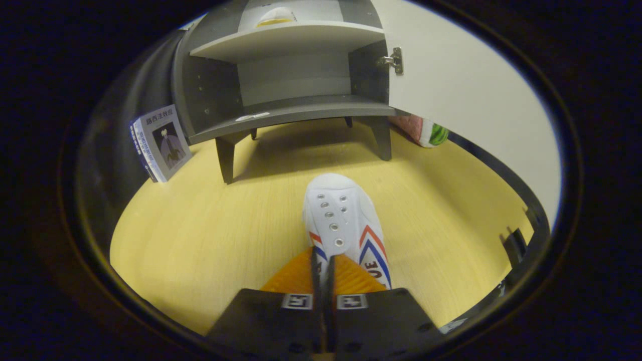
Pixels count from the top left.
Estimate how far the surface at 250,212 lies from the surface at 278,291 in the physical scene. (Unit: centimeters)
Close to 16.9 cm.
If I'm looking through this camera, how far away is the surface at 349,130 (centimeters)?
46.1 cm, roughly.
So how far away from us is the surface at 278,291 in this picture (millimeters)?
Close to 79 mm.
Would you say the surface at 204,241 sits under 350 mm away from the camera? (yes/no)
yes
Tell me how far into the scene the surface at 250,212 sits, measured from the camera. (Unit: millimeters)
The depth is 224 mm.
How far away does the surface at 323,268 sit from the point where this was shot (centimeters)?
The surface at 323,268 sits about 12.0 cm away.
